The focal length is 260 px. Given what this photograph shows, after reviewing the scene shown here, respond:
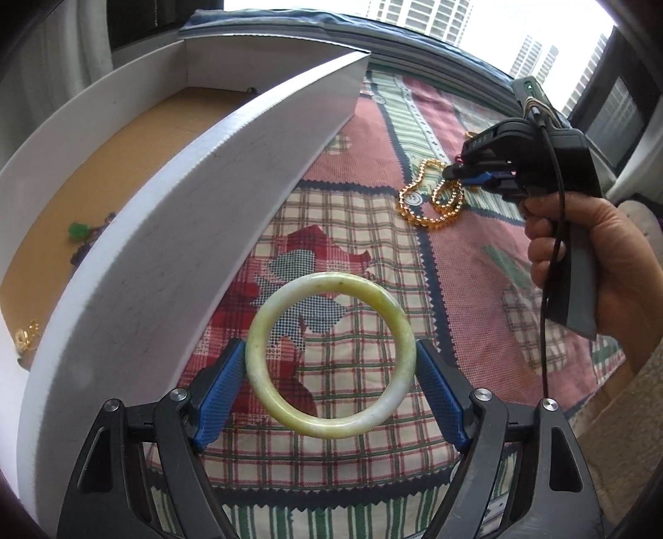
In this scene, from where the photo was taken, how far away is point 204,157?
0.082 m

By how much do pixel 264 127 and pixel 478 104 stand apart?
2.108ft

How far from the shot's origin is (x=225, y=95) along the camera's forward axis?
293 millimetres

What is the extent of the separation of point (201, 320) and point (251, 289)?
0.040 metres

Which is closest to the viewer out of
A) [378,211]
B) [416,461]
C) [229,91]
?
[416,461]

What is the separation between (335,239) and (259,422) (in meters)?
0.137

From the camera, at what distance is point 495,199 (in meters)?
0.269

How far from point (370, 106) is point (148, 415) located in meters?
0.424

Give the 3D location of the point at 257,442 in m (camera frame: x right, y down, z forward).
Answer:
(-0.040, 0.092, 0.116)

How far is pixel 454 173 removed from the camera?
0.234 meters

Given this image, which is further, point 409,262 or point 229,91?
point 229,91

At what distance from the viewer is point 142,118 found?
0.248 metres

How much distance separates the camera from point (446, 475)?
0.363 ft

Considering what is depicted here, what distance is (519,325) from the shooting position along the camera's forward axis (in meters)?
0.181

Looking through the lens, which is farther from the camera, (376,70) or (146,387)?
(376,70)

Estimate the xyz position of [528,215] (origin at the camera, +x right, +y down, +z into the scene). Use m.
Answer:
(0.153, -0.045, 0.149)

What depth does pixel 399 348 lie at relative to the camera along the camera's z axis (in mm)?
109

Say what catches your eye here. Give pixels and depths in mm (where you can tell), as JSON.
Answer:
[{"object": "quilt", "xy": [477, 290], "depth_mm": 193}, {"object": "jade bangle", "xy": [330, 431]}]
